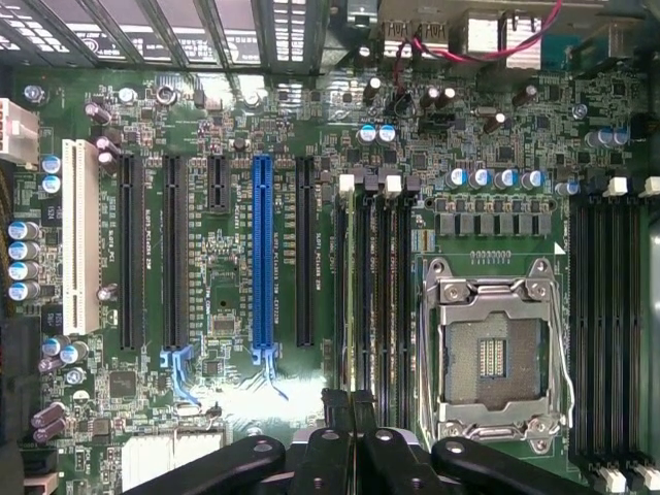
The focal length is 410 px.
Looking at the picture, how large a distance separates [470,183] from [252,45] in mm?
123

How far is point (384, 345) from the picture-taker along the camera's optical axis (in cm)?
20.3

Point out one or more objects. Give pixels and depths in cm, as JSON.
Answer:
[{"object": "metal-framed processor socket", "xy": [493, 357], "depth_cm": 20.8}, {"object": "glossy green motherboard", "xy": [222, 278], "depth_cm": 19.7}]

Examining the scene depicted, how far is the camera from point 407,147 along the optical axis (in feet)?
0.676

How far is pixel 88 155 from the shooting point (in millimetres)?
181

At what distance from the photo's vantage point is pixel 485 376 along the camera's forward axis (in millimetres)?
207

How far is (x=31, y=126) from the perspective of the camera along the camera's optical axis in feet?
0.595

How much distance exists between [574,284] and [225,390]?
189 mm

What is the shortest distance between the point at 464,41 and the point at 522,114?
5.5 cm

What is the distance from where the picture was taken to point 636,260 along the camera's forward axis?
0.215m

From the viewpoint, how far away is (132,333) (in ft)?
0.621

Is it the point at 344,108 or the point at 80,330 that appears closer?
the point at 80,330

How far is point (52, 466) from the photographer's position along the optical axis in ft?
0.618

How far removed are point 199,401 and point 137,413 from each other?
1.17 inches

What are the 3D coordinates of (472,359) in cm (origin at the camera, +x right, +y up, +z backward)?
(7.3, -5.5, -20.7)

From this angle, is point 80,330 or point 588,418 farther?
point 588,418

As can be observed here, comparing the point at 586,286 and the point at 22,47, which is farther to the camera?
the point at 586,286

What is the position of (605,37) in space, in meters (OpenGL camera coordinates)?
(0.132, 0.103, -0.192)
